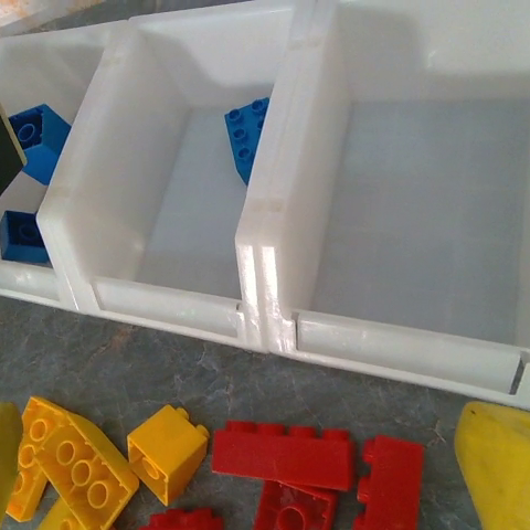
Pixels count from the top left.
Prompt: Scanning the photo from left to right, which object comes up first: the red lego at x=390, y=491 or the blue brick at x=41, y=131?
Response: the blue brick

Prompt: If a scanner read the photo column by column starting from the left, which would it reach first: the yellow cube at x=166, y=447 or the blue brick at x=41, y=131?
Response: the blue brick

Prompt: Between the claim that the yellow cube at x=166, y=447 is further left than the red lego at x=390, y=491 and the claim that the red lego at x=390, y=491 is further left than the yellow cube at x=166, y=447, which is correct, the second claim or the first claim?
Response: the first claim

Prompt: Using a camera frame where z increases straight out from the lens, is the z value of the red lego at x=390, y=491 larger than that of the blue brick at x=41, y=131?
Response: no

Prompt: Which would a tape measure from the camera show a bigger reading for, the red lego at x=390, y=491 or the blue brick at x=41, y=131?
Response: the blue brick

